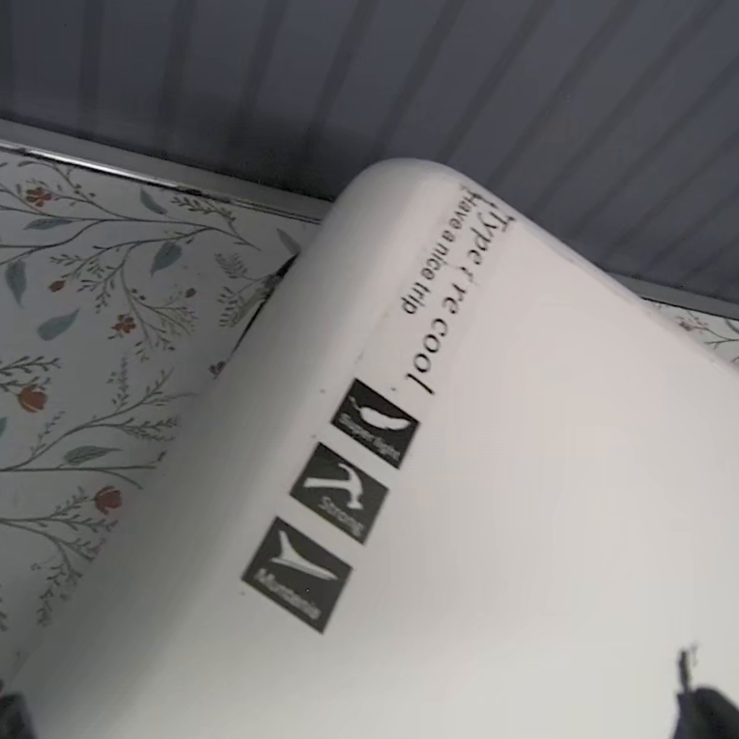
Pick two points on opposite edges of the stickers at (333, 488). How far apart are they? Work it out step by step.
True span ≈ 2.6 cm
Edge pixels: (304, 469), (375, 515)
Span in pixels = √((375 − 304)² + (515 − 469)²) = 85 px
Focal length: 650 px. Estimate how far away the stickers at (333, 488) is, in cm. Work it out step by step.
Distance = focal length × true span ÷ span in pixels = 650 × 2.6 ÷ 85 = 19.9 cm
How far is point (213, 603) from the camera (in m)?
0.18
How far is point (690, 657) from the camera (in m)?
0.23
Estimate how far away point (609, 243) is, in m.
0.67
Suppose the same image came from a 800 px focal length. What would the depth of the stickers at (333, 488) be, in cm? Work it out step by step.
Distance = focal length × true span ÷ span in pixels = 800 × 2.6 ÷ 85 = 24.5 cm
